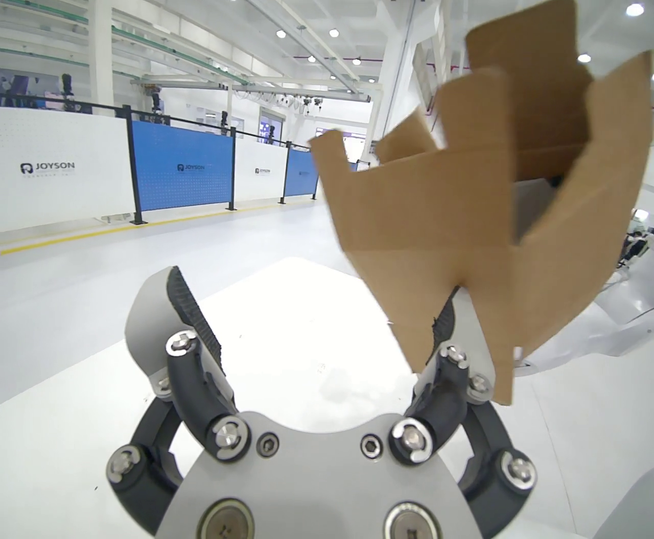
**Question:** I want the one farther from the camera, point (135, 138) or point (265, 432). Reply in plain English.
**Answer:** Comparing how far point (135, 138) and point (265, 432) are from the camera, the farther is point (135, 138).

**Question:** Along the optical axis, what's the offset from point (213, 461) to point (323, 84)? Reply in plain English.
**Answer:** Point (323, 84) is farther from the camera than point (213, 461) by 6146 mm.

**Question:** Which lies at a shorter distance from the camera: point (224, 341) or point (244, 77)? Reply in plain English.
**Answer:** Comparing how far point (224, 341) and point (244, 77) are from the camera, the nearer is point (224, 341).

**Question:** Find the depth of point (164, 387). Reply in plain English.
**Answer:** Relative to the camera, point (164, 387) sits at a depth of 80 mm.

